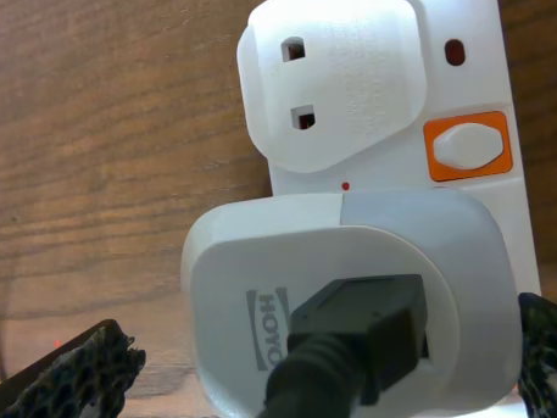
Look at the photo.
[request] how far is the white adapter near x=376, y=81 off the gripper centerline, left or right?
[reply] right by 0.7 inches
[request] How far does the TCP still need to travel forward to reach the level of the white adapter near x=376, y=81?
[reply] ~1.2 inches
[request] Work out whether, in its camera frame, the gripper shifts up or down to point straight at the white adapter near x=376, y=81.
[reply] up
